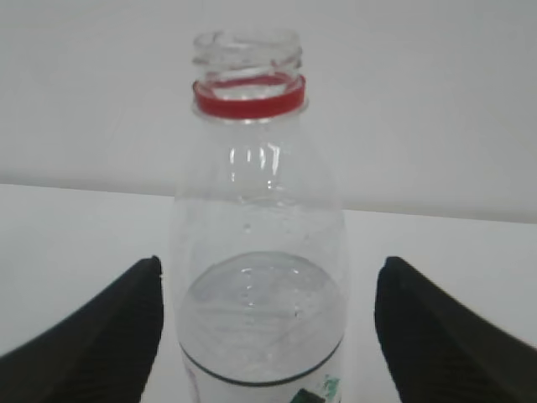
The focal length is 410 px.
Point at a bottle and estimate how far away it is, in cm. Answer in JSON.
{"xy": [284, 264], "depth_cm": 36.8}
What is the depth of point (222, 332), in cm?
13.3
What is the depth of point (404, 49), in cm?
35.7
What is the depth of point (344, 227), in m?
0.411
